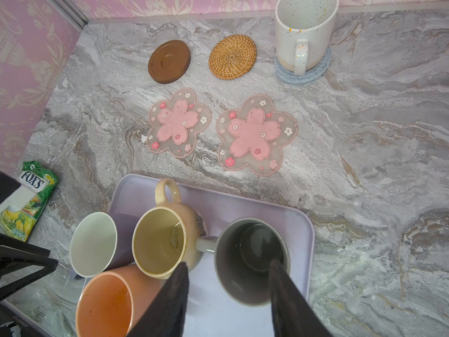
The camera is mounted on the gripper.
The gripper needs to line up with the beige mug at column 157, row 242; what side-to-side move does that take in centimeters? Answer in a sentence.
Relative to the jaws, the side-to-side position of the beige mug at column 157, row 242 is 11 centimeters left.

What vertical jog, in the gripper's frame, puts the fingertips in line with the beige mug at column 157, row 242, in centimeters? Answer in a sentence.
The up/down offset of the beige mug at column 157, row 242 from the tool axis, in the gripper's frame, is 15 centimeters down.

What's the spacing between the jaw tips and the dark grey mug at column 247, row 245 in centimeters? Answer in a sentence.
The gap from the gripper tips to the dark grey mug at column 247, row 245 is around 22 centimeters.

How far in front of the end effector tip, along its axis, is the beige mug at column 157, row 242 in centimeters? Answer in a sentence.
The along-axis distance from the fingertips to the beige mug at column 157, row 242 works out to 16 centimeters.

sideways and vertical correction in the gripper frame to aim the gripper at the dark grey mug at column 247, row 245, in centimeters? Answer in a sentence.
The alignment correction needed for the dark grey mug at column 247, row 245 in gripper coordinates is 4 centimeters right and 16 centimeters down.

